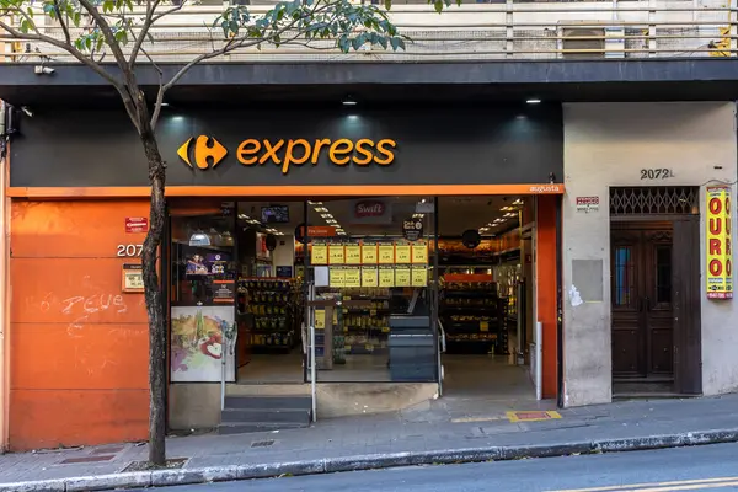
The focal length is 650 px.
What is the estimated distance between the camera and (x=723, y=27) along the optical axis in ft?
32.5

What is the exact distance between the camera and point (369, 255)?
1070 cm

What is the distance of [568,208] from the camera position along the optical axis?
390 inches

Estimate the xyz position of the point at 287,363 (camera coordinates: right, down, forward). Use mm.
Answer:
(-1467, 2107, 11641)

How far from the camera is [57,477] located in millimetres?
7961

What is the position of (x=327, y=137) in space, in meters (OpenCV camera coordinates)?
(-0.64, -1.69, 10.10)

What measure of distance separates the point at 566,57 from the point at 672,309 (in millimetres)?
4288

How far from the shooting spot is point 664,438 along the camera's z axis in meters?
7.79

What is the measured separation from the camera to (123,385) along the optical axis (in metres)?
10.0

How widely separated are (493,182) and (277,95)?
3.54m

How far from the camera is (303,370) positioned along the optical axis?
35.0 feet

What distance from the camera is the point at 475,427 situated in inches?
353

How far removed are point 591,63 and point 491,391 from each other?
17.9 feet

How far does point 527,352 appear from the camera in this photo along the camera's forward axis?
12508mm

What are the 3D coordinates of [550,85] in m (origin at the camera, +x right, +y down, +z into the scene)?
(2.56, -2.27, 9.17)

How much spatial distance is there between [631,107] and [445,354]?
694 cm

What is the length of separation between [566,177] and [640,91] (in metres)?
1.60

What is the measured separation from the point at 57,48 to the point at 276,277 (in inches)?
214
